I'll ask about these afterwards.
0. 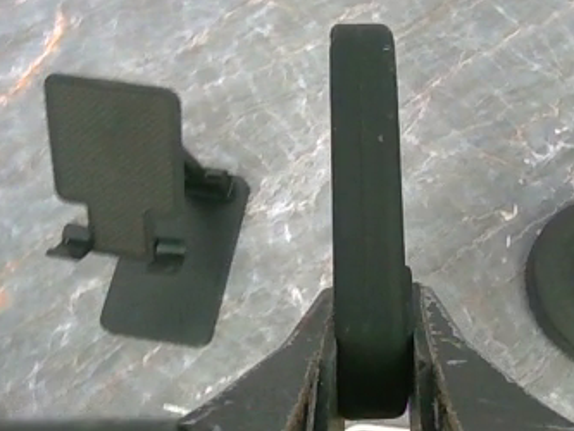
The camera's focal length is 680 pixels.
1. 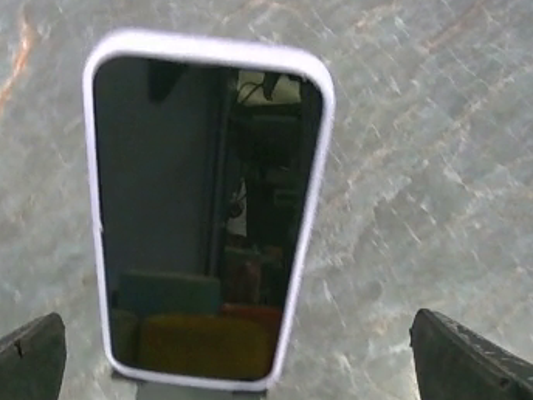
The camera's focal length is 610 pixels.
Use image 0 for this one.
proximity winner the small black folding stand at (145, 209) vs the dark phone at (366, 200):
the dark phone
